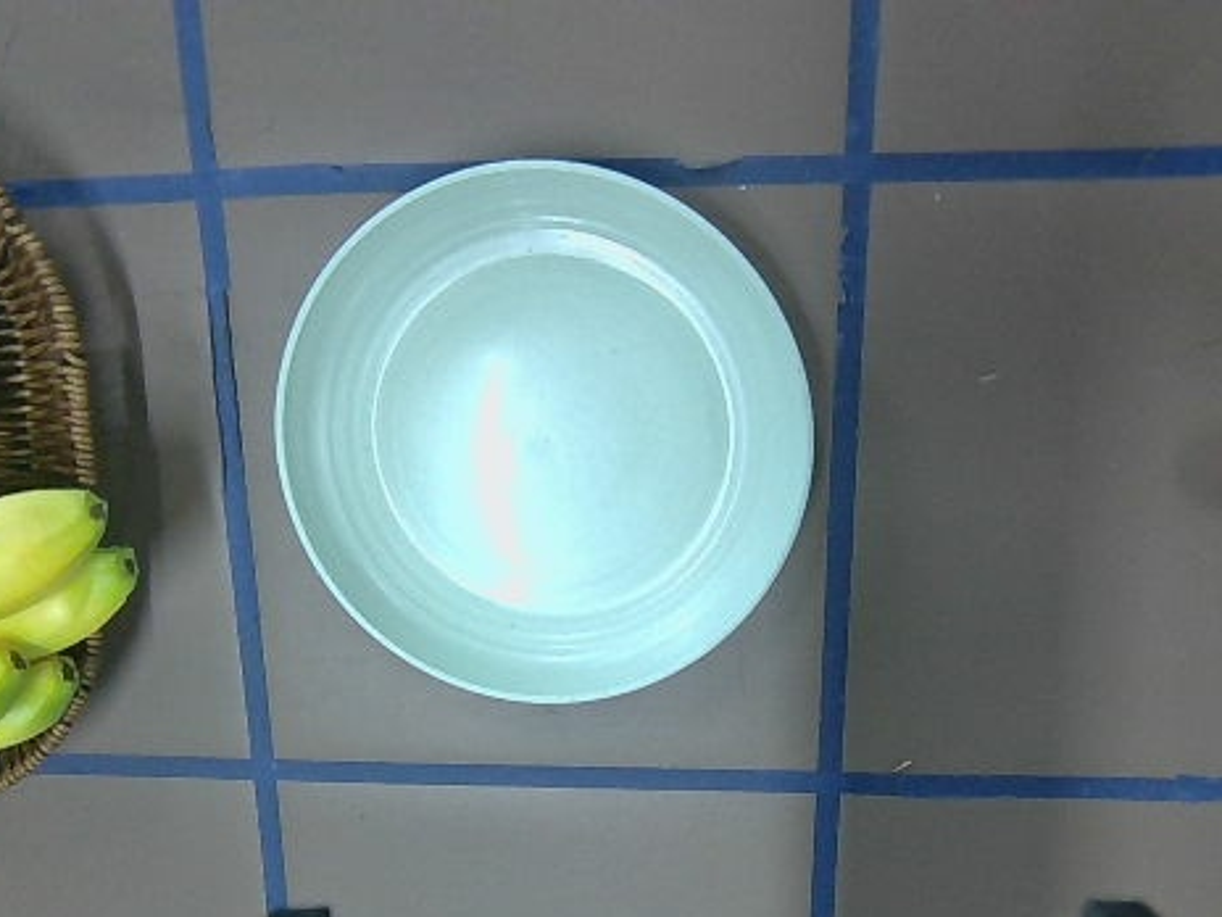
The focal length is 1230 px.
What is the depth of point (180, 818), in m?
0.54
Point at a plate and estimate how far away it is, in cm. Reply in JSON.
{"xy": [546, 401], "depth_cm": 46.5}
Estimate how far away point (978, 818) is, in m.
0.51
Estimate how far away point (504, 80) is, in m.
0.44
